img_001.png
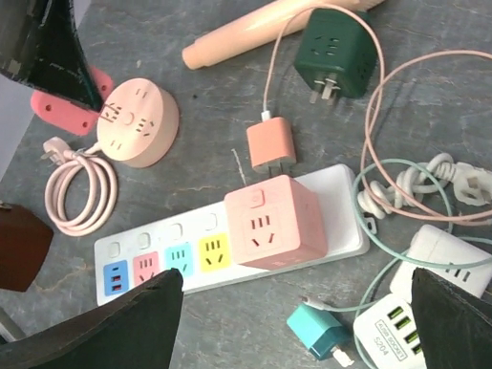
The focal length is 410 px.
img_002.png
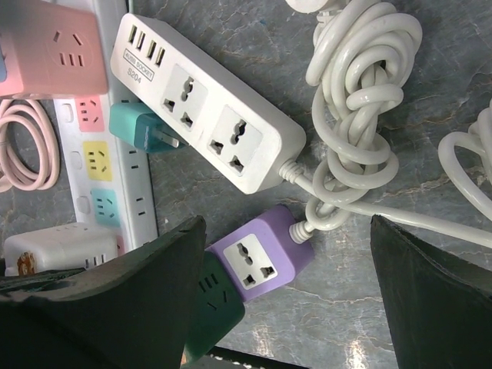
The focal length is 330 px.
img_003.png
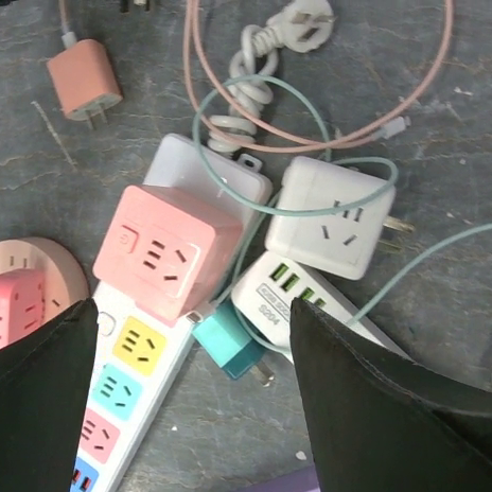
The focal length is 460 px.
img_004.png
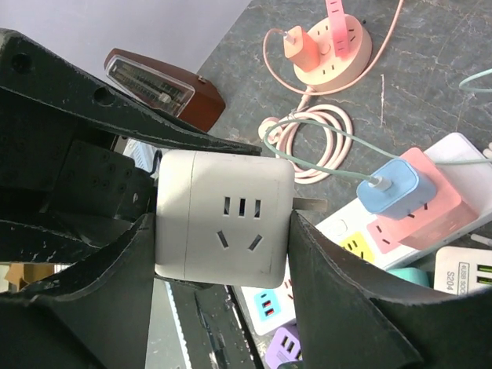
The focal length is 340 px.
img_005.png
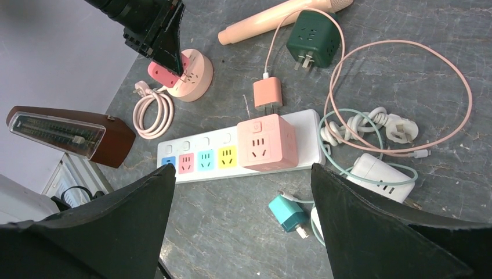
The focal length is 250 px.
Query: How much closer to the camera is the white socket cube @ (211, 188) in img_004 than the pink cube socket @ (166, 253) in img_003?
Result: 11.2 cm
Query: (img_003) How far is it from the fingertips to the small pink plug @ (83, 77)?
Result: 24.3 cm
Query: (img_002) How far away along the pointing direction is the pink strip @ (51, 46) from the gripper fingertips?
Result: 13.0 cm
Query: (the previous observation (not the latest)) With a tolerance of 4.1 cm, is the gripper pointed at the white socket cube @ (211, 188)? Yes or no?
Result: yes
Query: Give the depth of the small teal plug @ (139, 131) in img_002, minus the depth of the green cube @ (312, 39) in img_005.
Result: -10.1 cm
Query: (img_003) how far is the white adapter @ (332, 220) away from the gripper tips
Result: 12.9 cm
